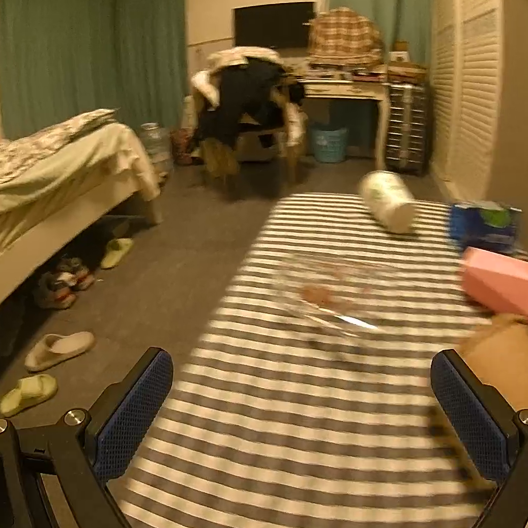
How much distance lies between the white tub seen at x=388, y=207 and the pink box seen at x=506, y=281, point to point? 20.2 centimetres
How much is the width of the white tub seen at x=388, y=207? 6.7 centimetres
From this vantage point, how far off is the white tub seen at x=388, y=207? 41.7 centimetres
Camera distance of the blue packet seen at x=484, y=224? 36.3 centimetres
